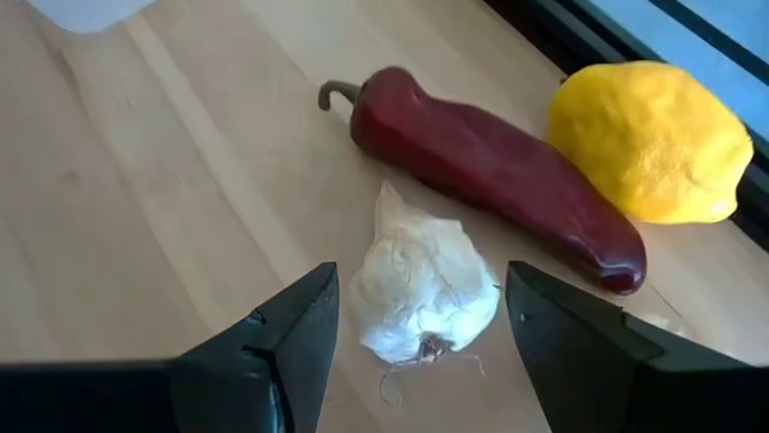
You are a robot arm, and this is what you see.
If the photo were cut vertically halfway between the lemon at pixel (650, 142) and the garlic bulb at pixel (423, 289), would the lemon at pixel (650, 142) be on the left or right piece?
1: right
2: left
1
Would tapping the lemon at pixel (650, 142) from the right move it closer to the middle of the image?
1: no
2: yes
2
